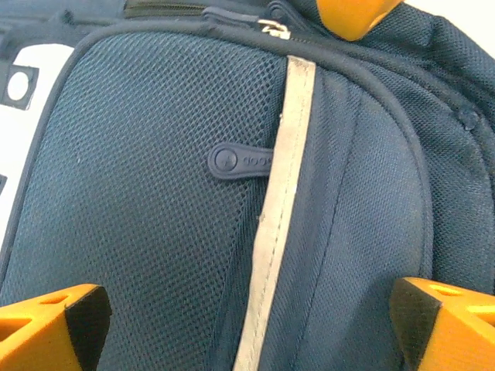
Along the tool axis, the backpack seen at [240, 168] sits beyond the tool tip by one inch.
